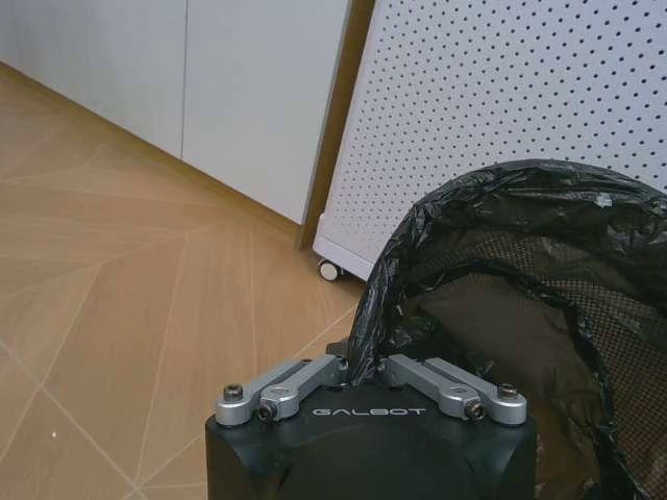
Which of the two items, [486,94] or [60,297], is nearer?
[486,94]

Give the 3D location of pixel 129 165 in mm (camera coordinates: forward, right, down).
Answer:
(1100, -552, -242)

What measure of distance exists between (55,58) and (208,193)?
26.58 inches

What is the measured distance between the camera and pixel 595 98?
0.511 metres

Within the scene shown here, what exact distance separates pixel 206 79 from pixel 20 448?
749 millimetres

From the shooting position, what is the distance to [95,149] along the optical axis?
1.139 metres

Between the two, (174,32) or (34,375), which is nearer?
(34,375)

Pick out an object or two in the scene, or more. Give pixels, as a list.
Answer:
- bin (542,302)

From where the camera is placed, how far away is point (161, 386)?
56.9cm

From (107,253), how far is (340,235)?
449mm

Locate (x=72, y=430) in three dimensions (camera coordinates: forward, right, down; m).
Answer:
(0.493, -0.318, 0.213)

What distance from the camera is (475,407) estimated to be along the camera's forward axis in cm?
13.9

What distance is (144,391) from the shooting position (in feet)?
1.833

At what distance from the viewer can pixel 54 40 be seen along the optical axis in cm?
117.8

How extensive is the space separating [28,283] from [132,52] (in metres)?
0.639

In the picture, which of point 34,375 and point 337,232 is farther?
point 337,232

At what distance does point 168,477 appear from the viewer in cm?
47.2

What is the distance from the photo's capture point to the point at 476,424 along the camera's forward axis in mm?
138
